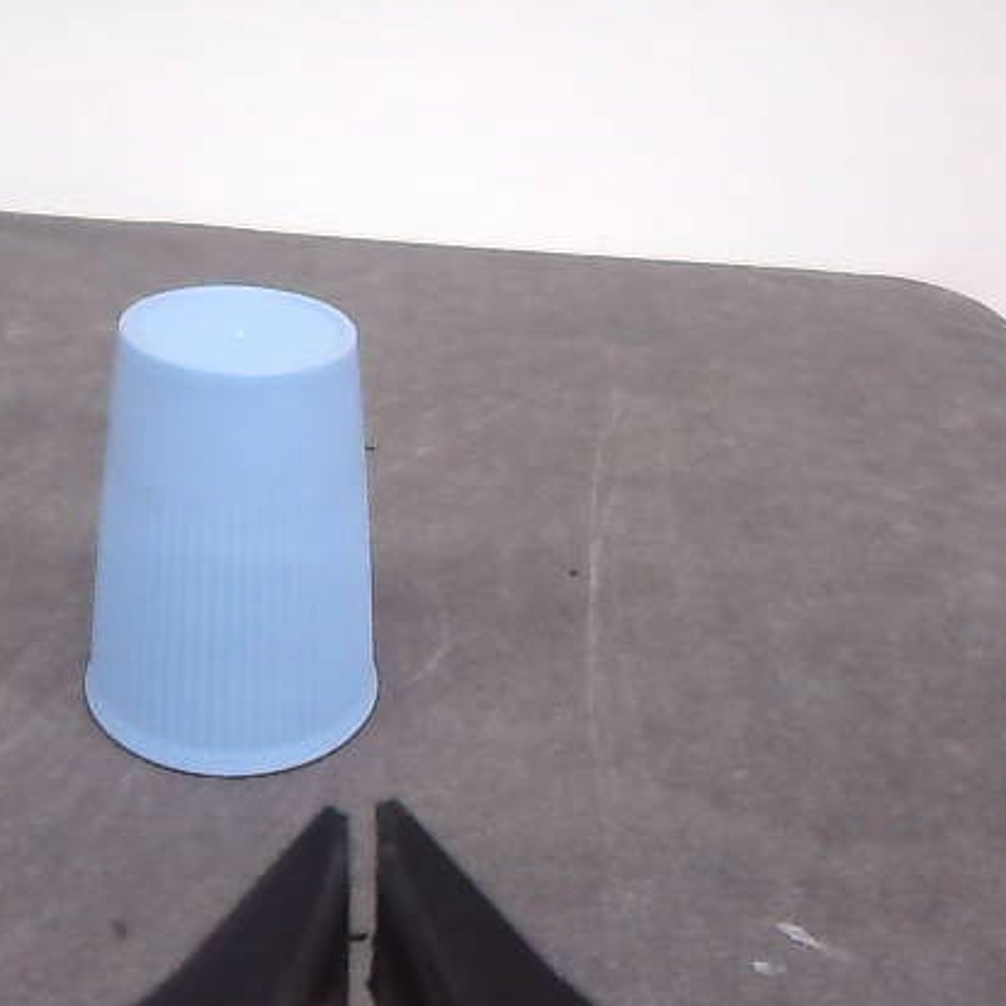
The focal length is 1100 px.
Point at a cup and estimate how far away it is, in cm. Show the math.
Pixel: (229, 669)
Edges: (230, 287), (230, 776)
Size in pixels = 776 − 287 = 489 px
Actual size ≈ 12.5 cm
Depth = focal length × actual size ÷ size in pixels = 1100 × 12.5 ÷ 489 = 28.1 cm
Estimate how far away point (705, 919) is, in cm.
25.9
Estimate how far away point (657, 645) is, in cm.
35.0
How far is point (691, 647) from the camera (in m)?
0.350
